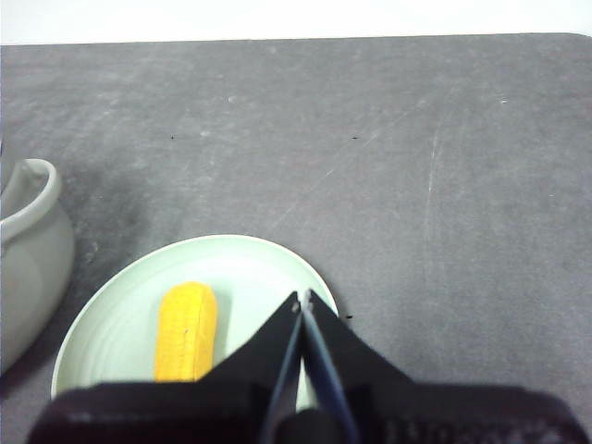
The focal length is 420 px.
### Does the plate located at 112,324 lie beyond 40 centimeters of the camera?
No.

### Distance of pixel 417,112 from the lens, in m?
0.538 meters.

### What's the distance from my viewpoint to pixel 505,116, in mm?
518 millimeters.

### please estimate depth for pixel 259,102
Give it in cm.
57.9 centimeters.

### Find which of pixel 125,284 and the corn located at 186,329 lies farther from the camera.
Pixel 125,284.

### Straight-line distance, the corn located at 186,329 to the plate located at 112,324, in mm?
82 millimeters.

